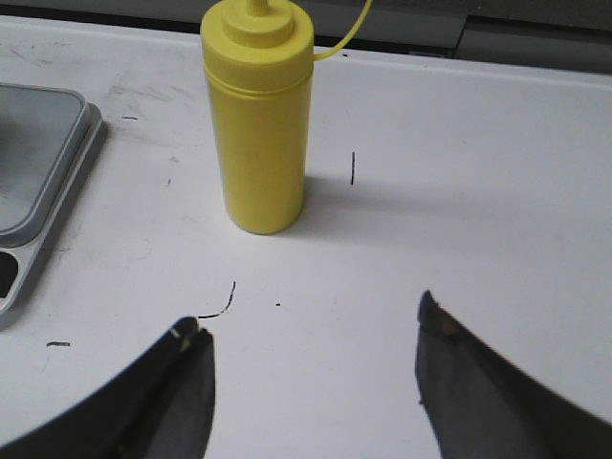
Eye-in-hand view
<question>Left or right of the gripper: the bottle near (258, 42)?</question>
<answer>left</answer>
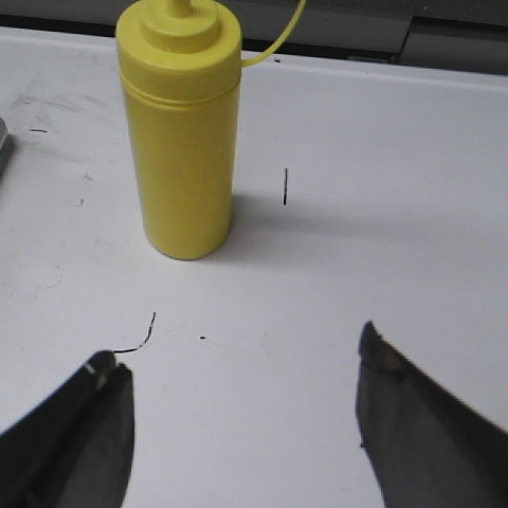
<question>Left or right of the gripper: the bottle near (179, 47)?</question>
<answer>left</answer>
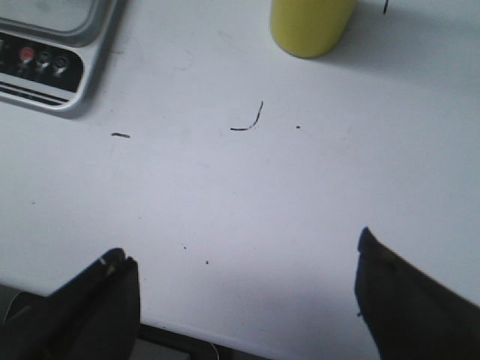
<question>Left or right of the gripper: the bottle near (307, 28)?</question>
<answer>right</answer>
